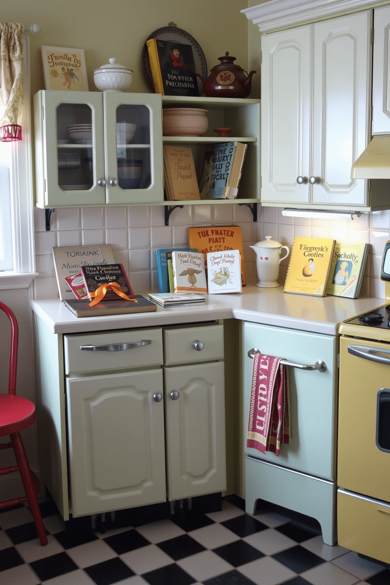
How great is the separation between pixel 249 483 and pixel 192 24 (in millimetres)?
2106

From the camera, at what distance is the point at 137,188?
8.84ft

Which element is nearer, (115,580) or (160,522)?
(115,580)

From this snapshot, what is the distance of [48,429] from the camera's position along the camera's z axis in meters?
2.66

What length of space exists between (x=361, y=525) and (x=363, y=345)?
0.66 m

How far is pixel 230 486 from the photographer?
2793 millimetres

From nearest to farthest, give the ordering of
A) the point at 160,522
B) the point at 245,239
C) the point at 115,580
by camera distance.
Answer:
the point at 115,580, the point at 160,522, the point at 245,239

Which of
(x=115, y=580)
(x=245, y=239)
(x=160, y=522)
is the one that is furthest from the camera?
(x=245, y=239)

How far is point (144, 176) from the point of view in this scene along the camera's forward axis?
2.70 meters

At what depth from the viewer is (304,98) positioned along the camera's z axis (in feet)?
8.48

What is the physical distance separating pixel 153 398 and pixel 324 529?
83 cm

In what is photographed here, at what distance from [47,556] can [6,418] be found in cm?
54

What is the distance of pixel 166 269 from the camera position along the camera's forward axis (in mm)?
2975

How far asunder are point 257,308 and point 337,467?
0.68 m

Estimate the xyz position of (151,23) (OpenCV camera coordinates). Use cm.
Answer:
(-20, -123, 291)

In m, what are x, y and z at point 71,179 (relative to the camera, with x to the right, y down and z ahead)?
(-0.50, -0.46, 2.59)

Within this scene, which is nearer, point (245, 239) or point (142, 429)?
point (142, 429)

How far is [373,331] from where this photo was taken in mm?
2166

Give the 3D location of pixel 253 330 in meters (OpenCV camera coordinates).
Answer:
(0.23, 0.15, 2.54)

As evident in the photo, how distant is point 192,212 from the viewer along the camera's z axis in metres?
3.12

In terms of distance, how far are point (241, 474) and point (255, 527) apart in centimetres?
23

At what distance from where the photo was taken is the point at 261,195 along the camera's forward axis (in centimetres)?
289
